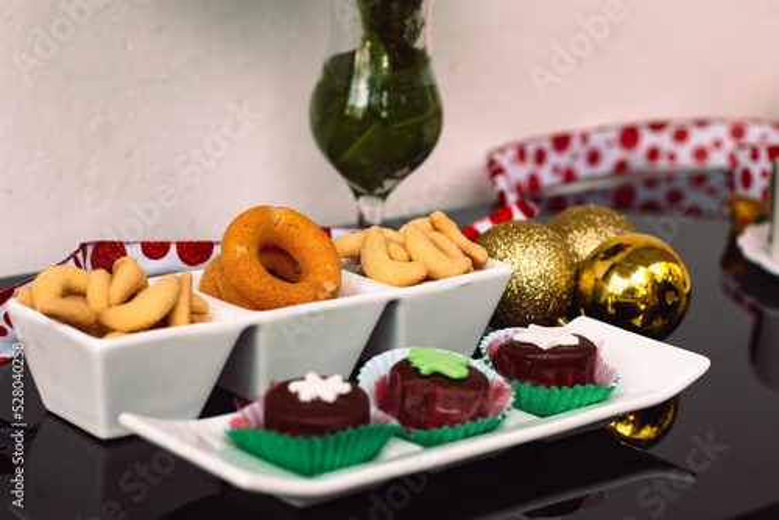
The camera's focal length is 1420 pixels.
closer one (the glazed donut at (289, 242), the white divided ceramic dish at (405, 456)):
the white divided ceramic dish
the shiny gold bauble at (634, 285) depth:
0.795 meters
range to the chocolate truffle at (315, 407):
0.594 meters
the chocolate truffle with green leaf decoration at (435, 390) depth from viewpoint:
0.631 meters
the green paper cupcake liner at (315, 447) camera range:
0.575 meters
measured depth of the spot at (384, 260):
0.723 meters
